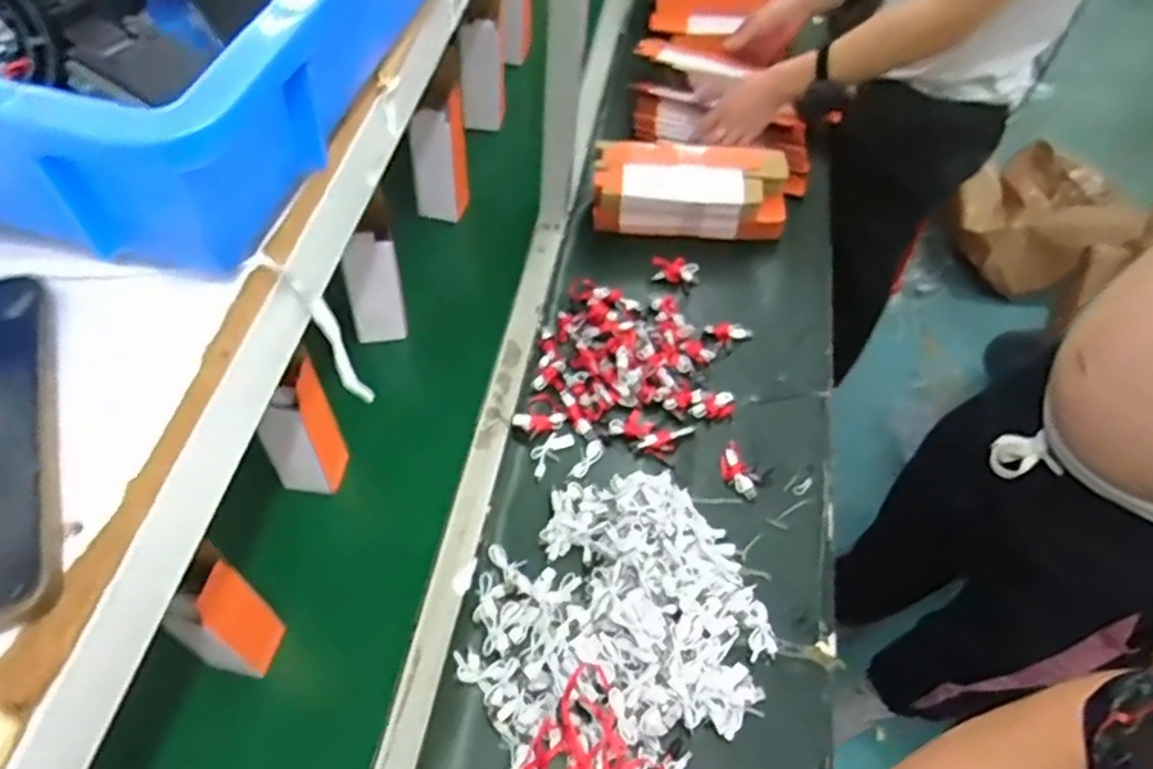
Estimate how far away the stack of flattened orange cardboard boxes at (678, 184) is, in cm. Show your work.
Opposite edges: (593, 186), (784, 196)
Actual span ~ 29.1 cm
Span in the image = sqrt((784 - 593)**2 + (196 - 186)**2) = 191 px
Focal length ~ 720 px
Distance = focal length * actual span / span in the image = 720 * 29.1 / 191 = 109.7 cm
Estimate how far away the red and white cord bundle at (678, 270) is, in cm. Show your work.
Opposite edges: (652, 265), (698, 266)
Actual span ~ 6.8 cm
Span in the image = sqrt((698 - 652)**2 + (266 - 265)**2) = 46 px
Distance = focal length * actual span / span in the image = 720 * 6.8 / 46 = 106.4 cm
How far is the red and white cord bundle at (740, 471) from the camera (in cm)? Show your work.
Opposite edges: (723, 450), (753, 498)
Actual span ~ 7.0 cm
Span in the image = sqrt((753 - 723)**2 + (498 - 450)**2) = 57 px
Distance = focal length * actual span / span in the image = 720 * 7.0 / 57 = 88.4 cm
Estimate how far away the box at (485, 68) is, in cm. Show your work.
Opposite edges: (478, 19), (487, 132)
Actual span ~ 18.5 cm
Span in the image = sqrt((487 - 478)**2 + (132 - 19)**2) = 113 px
Distance = focal length * actual span / span in the image = 720 * 18.5 / 113 = 117.9 cm
